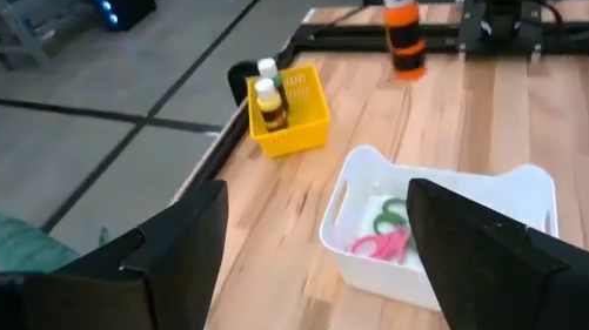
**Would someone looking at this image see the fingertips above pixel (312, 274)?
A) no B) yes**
B) yes

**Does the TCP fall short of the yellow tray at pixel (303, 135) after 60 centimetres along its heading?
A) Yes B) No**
B) No

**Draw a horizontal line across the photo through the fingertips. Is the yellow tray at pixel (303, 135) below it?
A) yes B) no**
B) no

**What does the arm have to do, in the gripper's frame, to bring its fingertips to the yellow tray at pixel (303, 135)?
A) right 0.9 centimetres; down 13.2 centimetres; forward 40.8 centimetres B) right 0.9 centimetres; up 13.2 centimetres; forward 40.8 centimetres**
A) right 0.9 centimetres; down 13.2 centimetres; forward 40.8 centimetres

